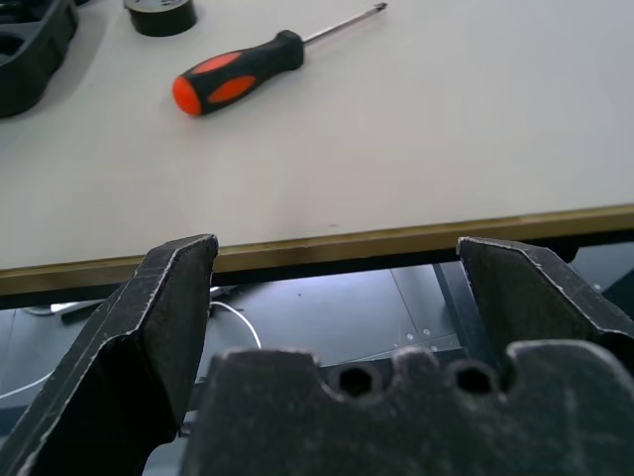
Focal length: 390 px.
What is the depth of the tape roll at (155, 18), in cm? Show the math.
True size ≈ 4.7 cm
Endpoints: (131, 18), (196, 18)
Size in pixels = 196 − 131 = 65 px
Depth = focal length × true size ÷ size in pixels = 390 × 4.7 ÷ 65 = 28.2 cm
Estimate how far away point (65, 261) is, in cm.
18.3
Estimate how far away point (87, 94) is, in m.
0.25
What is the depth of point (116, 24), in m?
0.30
